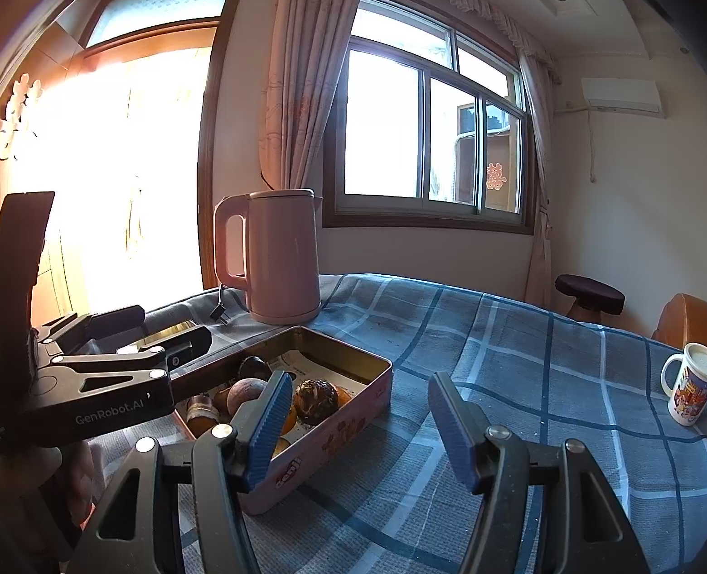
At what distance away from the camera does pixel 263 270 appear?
45.1 centimetres

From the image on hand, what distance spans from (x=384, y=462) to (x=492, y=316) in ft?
0.99

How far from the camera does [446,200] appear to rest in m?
1.60

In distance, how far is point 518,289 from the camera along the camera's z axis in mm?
2082

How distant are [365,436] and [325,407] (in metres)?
0.06

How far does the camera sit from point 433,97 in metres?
1.37

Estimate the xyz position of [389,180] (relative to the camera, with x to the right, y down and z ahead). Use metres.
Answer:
(0.192, -0.577, 1.421)

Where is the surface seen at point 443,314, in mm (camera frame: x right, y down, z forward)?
(146, 44, 434)

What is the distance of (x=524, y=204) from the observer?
6.248ft

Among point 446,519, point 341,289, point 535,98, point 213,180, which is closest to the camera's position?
point 446,519

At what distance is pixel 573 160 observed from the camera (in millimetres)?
1685

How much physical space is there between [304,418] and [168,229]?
1151mm

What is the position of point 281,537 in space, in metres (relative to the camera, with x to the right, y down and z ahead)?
(-0.051, 0.169, 0.127)

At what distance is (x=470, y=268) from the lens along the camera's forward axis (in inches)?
68.27

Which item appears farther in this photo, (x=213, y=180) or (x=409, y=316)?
(x=213, y=180)

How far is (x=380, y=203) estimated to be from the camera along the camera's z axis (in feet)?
4.55

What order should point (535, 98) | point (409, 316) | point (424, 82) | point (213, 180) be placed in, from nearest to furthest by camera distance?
point (409, 316)
point (213, 180)
point (424, 82)
point (535, 98)

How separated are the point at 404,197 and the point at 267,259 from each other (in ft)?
3.81

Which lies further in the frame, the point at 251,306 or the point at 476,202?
the point at 476,202

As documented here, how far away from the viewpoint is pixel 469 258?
1.70 metres

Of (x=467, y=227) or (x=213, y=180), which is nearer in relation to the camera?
(x=213, y=180)

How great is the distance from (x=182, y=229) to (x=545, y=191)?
2.51 m

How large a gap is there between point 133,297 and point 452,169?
6.309 ft
